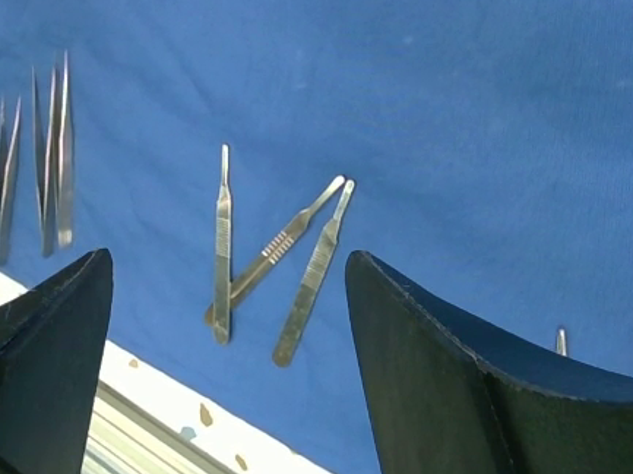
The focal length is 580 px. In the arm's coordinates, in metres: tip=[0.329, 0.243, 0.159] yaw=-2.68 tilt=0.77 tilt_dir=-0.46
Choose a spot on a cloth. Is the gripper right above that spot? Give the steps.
Cloth: at (442, 21)
Spot straight below the gripper: (385, 158)
Gap right in the picture ~ 0.020 m
Gap up in the picture ~ 0.060 m
Picture right, in the arm's axes = (cos(yaw), sin(yaw)) = (cos(-2.68), sin(-2.68)) = (-0.895, -0.445)
Picture up, in the arm's axes = (-sin(yaw), cos(yaw)) = (0.445, -0.895)
Move = gap right * picture right + gap up * picture up = 0.020 * (-0.895, -0.445) + 0.060 * (0.445, -0.895) = (0.009, -0.063) m
Target = tip + move = (0.329, 0.243) + (0.009, -0.063) = (0.338, 0.180) m
Length of the move = sqrt(0.009**2 + (-0.063)**2) = 0.064 m
Lined up (within 0.02 m)? 0.064 >= 0.02, so no
